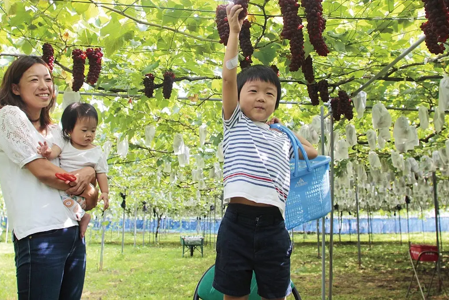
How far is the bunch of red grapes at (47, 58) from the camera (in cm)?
302.7
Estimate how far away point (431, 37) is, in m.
1.956
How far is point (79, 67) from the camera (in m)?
3.096
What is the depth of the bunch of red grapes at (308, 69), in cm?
249.6
